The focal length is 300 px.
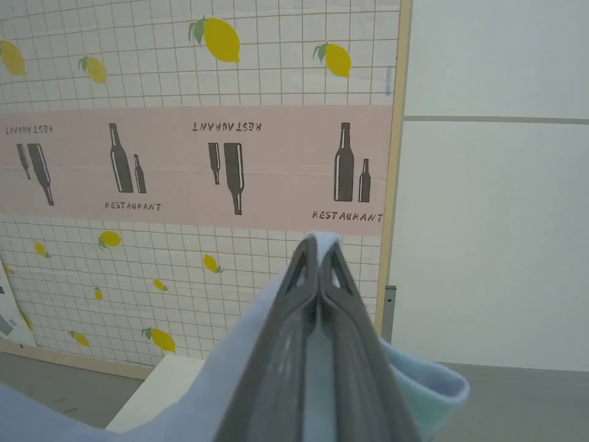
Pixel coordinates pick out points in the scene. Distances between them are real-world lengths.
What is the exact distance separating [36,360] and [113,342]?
1.554 ft

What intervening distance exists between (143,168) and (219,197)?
0.220 m

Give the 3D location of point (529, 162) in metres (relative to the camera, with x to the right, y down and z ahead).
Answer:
(0.639, -0.158, 0.778)

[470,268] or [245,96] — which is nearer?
[245,96]

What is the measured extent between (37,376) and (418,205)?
1.533 meters

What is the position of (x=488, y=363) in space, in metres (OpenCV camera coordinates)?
(0.670, 0.492, 1.003)

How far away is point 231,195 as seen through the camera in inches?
31.32

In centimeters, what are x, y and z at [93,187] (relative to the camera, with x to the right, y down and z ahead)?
(-56.8, -9.5, 87.1)

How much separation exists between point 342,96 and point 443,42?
31.9 cm

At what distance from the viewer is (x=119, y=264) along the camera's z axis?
94.6 cm

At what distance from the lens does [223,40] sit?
67.5 cm

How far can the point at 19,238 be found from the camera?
3.288ft

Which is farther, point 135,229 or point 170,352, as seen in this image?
point 170,352

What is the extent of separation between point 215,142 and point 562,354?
4.182ft

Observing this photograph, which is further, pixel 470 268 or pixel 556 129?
pixel 470 268

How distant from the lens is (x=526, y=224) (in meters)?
0.832

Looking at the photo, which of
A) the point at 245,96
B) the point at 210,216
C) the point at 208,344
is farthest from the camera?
the point at 208,344

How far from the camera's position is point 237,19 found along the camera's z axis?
25.75 inches

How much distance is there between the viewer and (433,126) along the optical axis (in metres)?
0.799

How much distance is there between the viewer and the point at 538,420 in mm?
890

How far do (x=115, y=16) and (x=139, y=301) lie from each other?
31.09 inches

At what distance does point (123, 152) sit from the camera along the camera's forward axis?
81.6 centimetres

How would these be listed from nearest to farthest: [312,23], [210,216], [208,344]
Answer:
[312,23]
[210,216]
[208,344]
